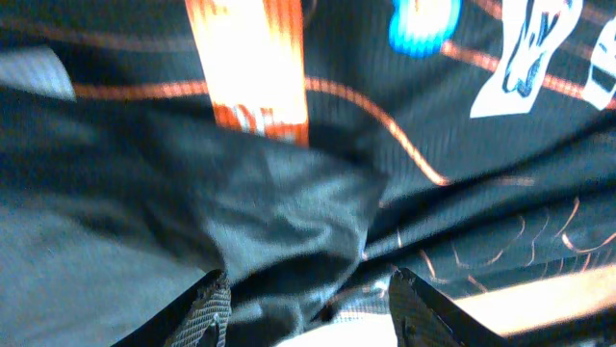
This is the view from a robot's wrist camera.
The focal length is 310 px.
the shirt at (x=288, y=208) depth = 9.5cm
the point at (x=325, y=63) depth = 8.0cm
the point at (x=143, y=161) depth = 8.3cm
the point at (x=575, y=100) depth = 9.9cm
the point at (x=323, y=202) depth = 9.6cm
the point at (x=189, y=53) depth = 7.3cm
